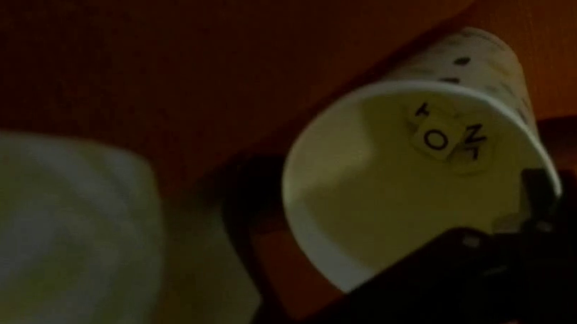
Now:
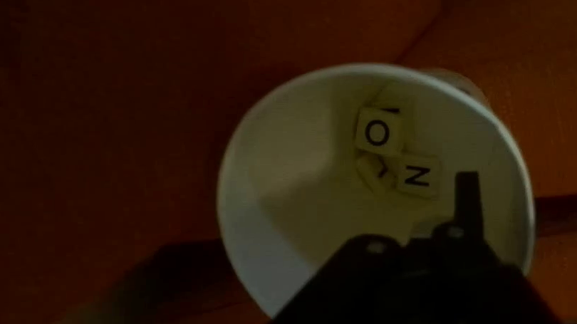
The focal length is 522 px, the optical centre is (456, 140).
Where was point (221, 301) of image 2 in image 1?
hidden
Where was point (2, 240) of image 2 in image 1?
[262, 6]
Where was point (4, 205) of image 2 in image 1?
out of view
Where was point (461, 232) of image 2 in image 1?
on the gripper
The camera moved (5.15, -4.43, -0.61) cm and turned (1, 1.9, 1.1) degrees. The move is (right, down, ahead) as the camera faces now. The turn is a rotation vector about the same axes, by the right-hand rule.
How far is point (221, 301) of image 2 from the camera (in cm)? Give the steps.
In image 1: hidden, so can't triangulate
Depth ≈ 31.1 cm
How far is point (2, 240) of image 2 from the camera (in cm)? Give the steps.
In image 1: (262, 6)
Lens distortion: small
Without the rotation = (262, 6) rotated by (-1, -1.9, -1.1) degrees = (240, 18)
Shift in x = 240 - 2 = 238 px
Pixels from centre = 240 - 456 = -216 px
Depth = (focal length · move right - pixels from centre · move ahead) / shift = (522 · 5.15 - (-216) · (-0.61)) / 238 = (2688.3 - 131.76) / 238 = 2556.54 / 238 = 10.7 cm
